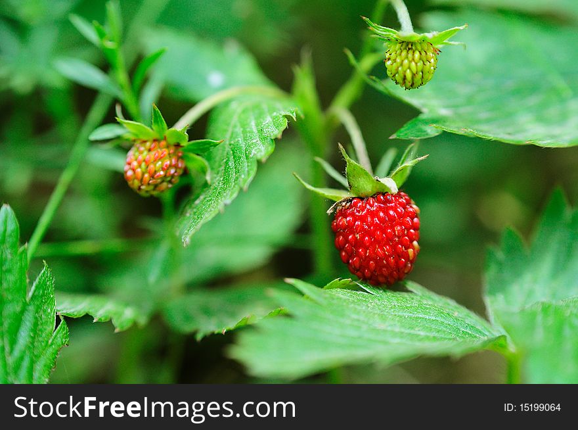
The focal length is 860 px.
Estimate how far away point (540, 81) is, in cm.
15.5
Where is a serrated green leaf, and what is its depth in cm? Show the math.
Location: (360, 331)
Endpoints: (238, 341), (498, 331)
Apparent size = √((498 - 238)² + (341 - 331)²) = 260 px
Physical size ≈ 3.1 cm
Depth = focal length · physical size / apparent size = 860 · 3.1 / 260 = 10.3 cm
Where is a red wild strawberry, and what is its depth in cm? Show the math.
Location: (378, 236)
Endpoints: (372, 196), (385, 283)
Apparent size = √((385 - 372)² + (283 - 196)²) = 88 px
Physical size ≈ 1.2 cm
Depth = focal length · physical size / apparent size = 860 · 1.2 / 88 = 11.7 cm
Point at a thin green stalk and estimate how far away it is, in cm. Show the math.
Location: (69, 169)
Endpoints: (29, 263), (105, 95)
Apparent size = √((105 - 29)² + (263 - 95)²) = 184 px
Physical size ≈ 3.3 cm
Depth = focal length · physical size / apparent size = 860 · 3.3 / 184 = 15.4 cm
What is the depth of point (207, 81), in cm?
16.3
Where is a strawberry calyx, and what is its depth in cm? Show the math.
Location: (367, 179)
Endpoints: (311, 191), (426, 156)
Apparent size = √((426 - 311)² + (191 - 156)²) = 120 px
Physical size ≈ 1.6 cm
Depth = focal length · physical size / apparent size = 860 · 1.6 / 120 = 11.5 cm
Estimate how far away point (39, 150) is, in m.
0.181
